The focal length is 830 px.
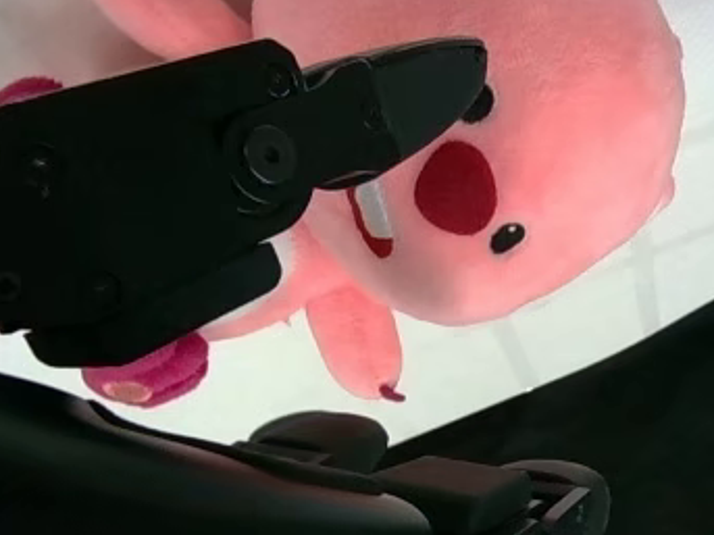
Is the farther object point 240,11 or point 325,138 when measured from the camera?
point 240,11

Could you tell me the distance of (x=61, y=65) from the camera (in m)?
0.26

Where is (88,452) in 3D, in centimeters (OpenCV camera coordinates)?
(-2.0, 1.4, 6.4)

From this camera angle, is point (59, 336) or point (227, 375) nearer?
point (59, 336)

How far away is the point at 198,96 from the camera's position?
0.09 metres

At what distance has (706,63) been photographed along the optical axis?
1.036 ft

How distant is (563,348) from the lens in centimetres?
50.7

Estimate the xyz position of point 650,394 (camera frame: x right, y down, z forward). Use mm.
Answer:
(295, 128, 793)

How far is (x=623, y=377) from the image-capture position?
2.657 ft

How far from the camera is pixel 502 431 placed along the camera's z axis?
821 millimetres

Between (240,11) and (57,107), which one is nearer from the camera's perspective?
(57,107)

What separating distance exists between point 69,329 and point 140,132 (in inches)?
0.83

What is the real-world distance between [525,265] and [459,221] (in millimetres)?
25

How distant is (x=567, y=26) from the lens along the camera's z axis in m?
0.19

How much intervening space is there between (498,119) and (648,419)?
0.66 meters

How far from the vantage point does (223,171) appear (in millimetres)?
90

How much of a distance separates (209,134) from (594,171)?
141 millimetres

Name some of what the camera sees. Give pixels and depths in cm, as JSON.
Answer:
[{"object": "doll", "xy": [496, 159], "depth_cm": 20.0}]
